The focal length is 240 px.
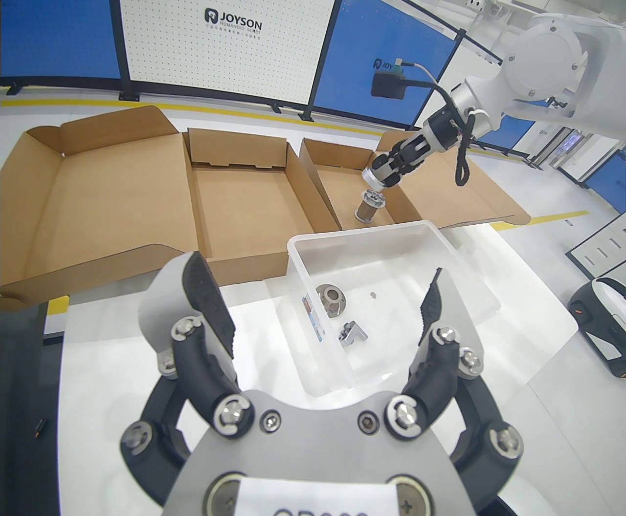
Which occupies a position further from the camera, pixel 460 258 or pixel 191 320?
pixel 460 258

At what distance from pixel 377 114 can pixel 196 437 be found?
2.537m

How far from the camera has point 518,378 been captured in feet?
1.259

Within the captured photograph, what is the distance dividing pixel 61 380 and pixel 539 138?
194.54 inches

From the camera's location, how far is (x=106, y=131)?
0.405 metres

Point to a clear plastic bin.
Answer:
(363, 234)

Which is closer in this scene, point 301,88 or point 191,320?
point 191,320

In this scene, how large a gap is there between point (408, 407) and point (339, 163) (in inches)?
25.43

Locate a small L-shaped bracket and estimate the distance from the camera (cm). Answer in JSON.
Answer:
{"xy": [353, 333], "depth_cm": 35.0}

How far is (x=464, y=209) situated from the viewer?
53.3 cm

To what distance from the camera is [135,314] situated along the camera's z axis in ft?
0.982

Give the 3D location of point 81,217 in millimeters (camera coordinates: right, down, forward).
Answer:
(-331, -62, 323)

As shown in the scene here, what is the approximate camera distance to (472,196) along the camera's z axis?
567 millimetres

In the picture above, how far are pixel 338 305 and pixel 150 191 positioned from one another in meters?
0.345

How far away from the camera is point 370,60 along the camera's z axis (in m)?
1.779

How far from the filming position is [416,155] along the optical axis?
331mm

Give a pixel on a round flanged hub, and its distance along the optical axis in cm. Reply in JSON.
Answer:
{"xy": [332, 298], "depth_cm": 37.7}

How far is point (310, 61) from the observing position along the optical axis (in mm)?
1667

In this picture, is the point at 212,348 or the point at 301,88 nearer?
the point at 212,348

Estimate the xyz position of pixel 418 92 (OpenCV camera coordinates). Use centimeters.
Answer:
(104.0, -156.1, 209.6)
